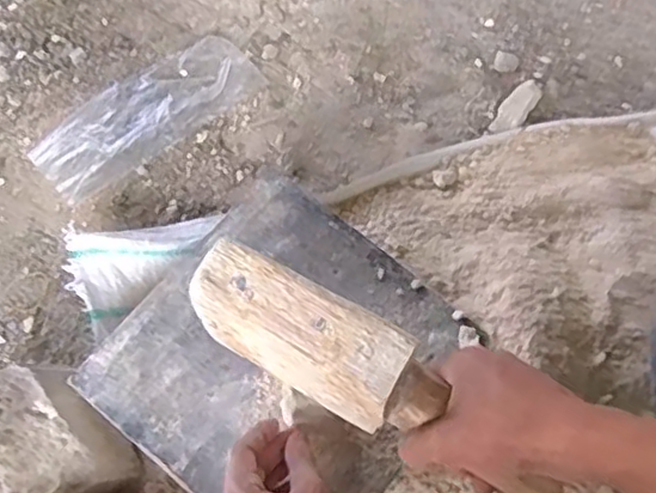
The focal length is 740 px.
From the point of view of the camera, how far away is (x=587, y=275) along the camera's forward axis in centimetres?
63.0

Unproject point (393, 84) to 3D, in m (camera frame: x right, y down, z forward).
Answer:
(0.069, -0.171, 0.786)

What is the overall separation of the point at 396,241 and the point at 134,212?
0.260 m

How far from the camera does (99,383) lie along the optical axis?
1.884 feet

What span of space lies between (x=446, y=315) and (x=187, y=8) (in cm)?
45.8

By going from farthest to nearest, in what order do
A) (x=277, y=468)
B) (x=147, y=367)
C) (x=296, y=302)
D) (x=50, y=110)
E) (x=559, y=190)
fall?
(x=50, y=110)
(x=559, y=190)
(x=147, y=367)
(x=277, y=468)
(x=296, y=302)

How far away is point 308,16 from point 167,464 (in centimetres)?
49.9

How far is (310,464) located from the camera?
0.503m

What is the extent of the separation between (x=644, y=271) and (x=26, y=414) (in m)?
0.507

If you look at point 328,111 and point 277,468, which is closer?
point 277,468

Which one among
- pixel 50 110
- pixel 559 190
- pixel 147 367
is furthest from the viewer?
pixel 50 110

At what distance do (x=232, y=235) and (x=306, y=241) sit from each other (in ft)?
0.203

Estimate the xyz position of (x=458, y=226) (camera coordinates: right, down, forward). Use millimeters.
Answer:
(117, -18, 670)

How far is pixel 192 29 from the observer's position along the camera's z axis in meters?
0.806

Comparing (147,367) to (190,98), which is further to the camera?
(190,98)

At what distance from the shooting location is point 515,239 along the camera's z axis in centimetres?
64.6

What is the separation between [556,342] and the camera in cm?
58.2

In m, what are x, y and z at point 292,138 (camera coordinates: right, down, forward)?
(-0.037, -0.111, 0.758)

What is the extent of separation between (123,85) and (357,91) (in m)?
0.242

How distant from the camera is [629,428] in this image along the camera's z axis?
1.236 feet

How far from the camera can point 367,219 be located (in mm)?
692

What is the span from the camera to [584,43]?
0.799 m

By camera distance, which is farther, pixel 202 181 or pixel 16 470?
pixel 202 181
